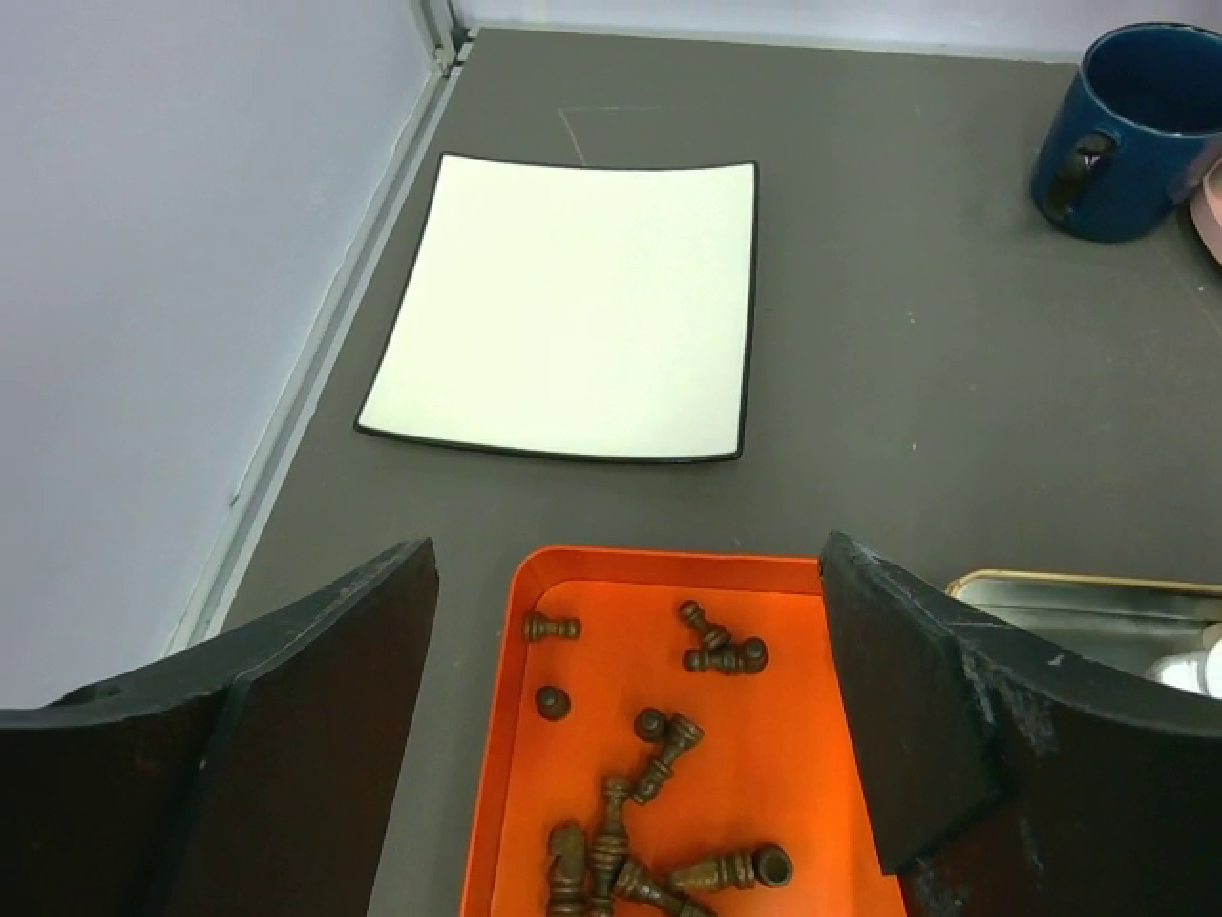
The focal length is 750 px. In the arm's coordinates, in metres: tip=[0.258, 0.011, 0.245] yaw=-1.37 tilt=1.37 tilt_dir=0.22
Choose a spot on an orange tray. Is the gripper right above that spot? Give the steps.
Orange tray: at (575, 572)
Where the gripper would land: (662, 726)
Error right in the picture ≈ -0.041 m
Error up in the picture ≈ 0.072 m
Picture right, in the arm's axes = (cos(yaw), sin(yaw)) = (cos(-1.37), sin(-1.37)) = (0.199, -0.980)
Picture up, in the arm's axes = (-sin(yaw), cos(yaw)) = (0.980, 0.199)
Move = error right * picture right + error up * picture up = -0.041 * (0.199, -0.980) + 0.072 * (0.980, 0.199) = (0.062, 0.055) m
Goal = tip + move = (0.258, 0.011) + (0.062, 0.055) = (0.320, 0.066) m
Length of the move = sqrt(0.062^2 + 0.055^2) = 0.083 m
Lined up (within 0.02 m)? 0.083 >= 0.02, so no
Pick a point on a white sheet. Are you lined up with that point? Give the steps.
White sheet: at (575, 308)
Where the gripper would land: (662, 726)
Error right in the picture ≈ -0.047 m
Error up in the picture ≈ 0.238 m
Picture right, in the arm's axes = (cos(yaw), sin(yaw)) = (cos(-1.37), sin(-1.37)) = (0.199, -0.980)
Picture up, in the arm's axes = (-sin(yaw), cos(yaw)) = (0.980, 0.199)
Move = error right * picture right + error up * picture up = -0.047 * (0.199, -0.980) + 0.238 * (0.980, 0.199) = (0.224, 0.093) m
Goal = tip + move = (0.258, 0.011) + (0.224, 0.093) = (0.482, 0.104) m
Length of the move = sqrt(0.224^2 + 0.093^2) = 0.243 m
Lined up (within 0.02 m)? 0.243 >= 0.02, so no
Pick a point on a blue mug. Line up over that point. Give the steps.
Blue mug: at (1129, 123)
Where the gripper would land: (662, 726)
Error right in the picture ≈ 0.250 m
Error up in the picture ≈ 0.283 m
Picture right, in the arm's axes = (cos(yaw), sin(yaw)) = (cos(-1.37), sin(-1.37)) = (0.199, -0.980)
Picture up, in the arm's axes = (-sin(yaw), cos(yaw)) = (0.980, 0.199)
Move = error right * picture right + error up * picture up = 0.250 * (0.199, -0.980) + 0.283 * (0.980, 0.199) = (0.327, -0.189) m
Goal = tip + move = (0.258, 0.011) + (0.327, -0.189) = (0.585, -0.178) m
Length of the move = sqrt(0.327^2 + (-0.189)^2) = 0.378 m
Lined up before moving (within 0.02 m)? 0.378 >= 0.02, so no
